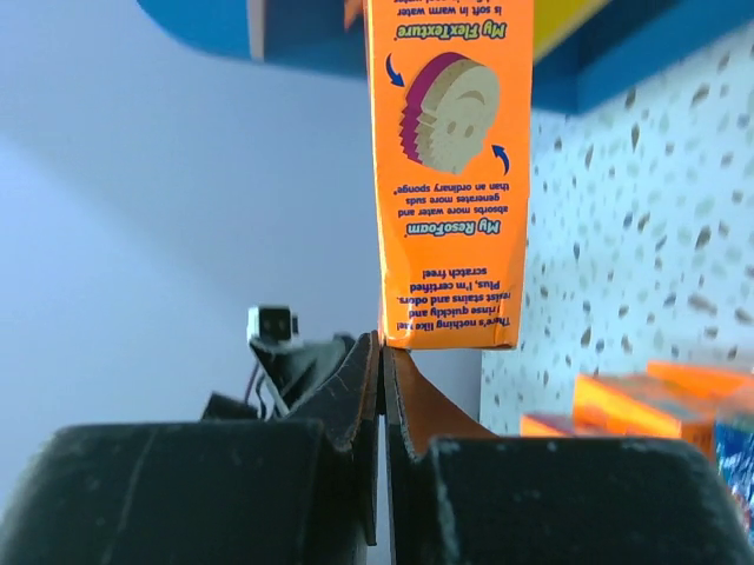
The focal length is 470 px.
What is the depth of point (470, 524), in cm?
3.0
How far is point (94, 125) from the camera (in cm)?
72.9
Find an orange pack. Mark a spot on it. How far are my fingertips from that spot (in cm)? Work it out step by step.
Where the fingertips would meet: at (382, 345), depth ≈ 14.9 cm
Orange pack: at (449, 61), depth ≈ 11.2 cm
Ahead = object depth − fingertip depth = 11.2 − 14.9 = -3.7 cm
Right of the fingertips ≈ 1.7 cm
Down from the fingertips ≈ -7.3 cm
Total distance = √(ahead² + right² + down²) = √((-3.7)² + 1.7² + (-7.3)²) = 8.4 cm
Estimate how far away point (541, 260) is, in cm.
65.6
